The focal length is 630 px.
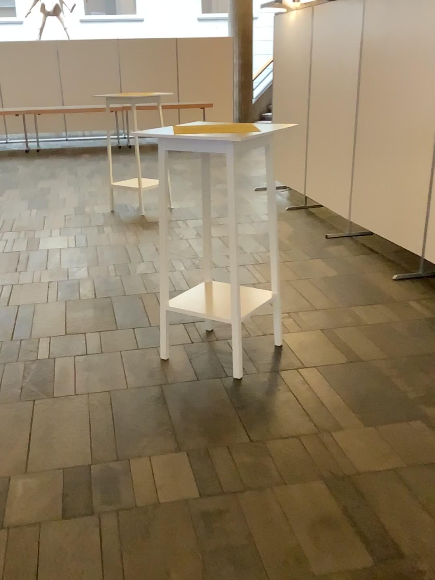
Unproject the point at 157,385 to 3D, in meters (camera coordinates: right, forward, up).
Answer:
(-0.30, 3.13, -0.47)

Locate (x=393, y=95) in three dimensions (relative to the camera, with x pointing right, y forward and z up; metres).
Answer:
(1.29, 4.76, 1.42)

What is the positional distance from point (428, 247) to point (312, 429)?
7.30 ft

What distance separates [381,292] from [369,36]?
2.15 metres

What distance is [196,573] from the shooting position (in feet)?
6.37

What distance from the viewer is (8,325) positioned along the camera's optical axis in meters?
3.88

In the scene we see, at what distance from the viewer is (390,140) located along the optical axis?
485cm

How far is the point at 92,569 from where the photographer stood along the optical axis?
1958mm

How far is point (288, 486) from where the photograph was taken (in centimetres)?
235

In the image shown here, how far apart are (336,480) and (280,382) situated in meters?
0.81

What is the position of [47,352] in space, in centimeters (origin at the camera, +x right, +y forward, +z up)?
(-95, 351, -35)

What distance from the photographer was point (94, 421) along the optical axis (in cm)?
281

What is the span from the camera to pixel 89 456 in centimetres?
255

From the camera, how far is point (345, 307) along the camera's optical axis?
4.07 metres

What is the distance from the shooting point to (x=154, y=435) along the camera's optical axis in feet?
8.84

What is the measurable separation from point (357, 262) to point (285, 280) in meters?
0.70

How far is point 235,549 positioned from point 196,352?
1518 mm
